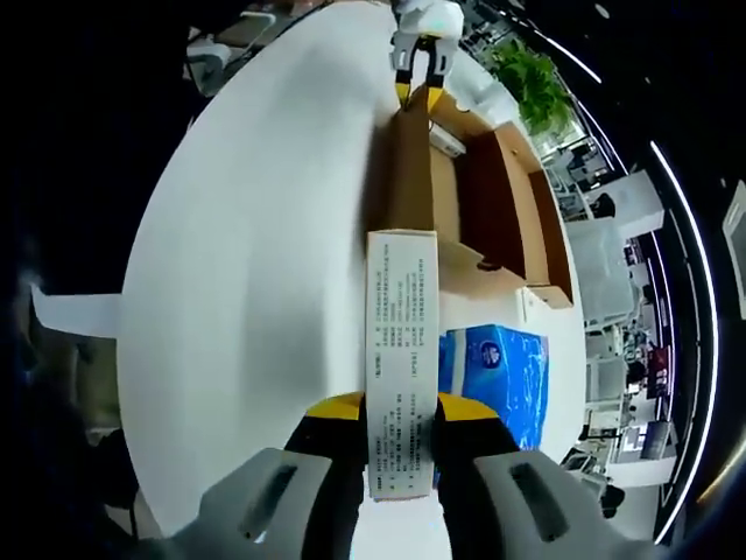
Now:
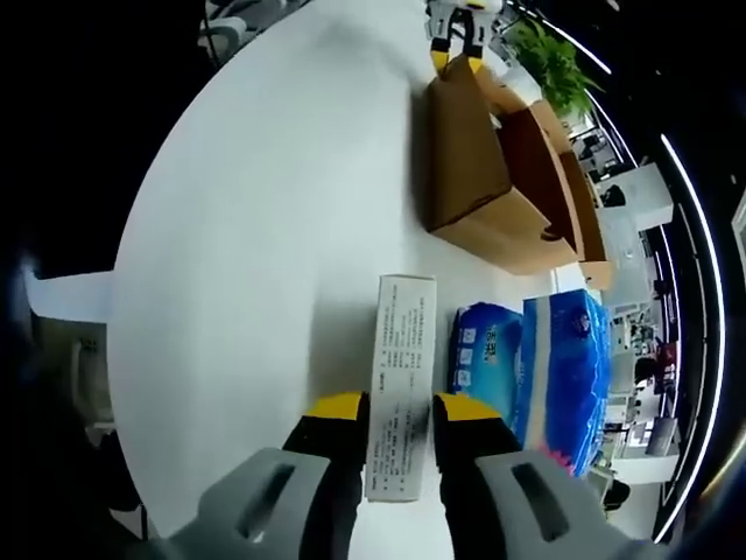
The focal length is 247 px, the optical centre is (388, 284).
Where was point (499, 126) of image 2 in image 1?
[462, 151]
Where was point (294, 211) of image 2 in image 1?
[254, 254]
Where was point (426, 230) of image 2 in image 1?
hidden
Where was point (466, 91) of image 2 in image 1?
[419, 124]
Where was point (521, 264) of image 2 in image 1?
[473, 289]
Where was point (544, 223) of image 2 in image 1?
[478, 257]
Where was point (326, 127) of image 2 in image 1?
[286, 172]
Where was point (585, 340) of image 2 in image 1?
[497, 370]
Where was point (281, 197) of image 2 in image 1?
[244, 242]
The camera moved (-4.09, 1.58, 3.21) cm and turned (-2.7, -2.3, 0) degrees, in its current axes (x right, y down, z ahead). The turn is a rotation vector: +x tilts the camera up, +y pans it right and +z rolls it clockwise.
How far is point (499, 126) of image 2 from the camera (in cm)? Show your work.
Same point in image 1: (462, 151)
Lens distortion: too large to triangulate
Depth by eye ~ 32.9 cm
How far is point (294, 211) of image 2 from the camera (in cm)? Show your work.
Same point in image 1: (254, 254)
Lens distortion: too large to triangulate
Depth by eye ~ 15.7 cm
